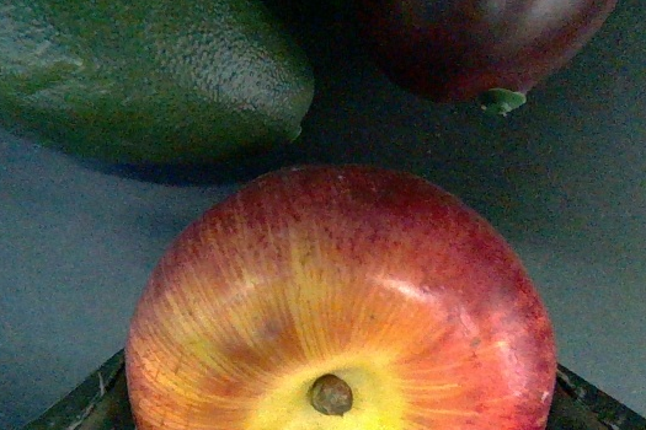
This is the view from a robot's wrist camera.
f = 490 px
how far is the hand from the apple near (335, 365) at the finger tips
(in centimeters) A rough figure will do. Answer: approx 3 cm
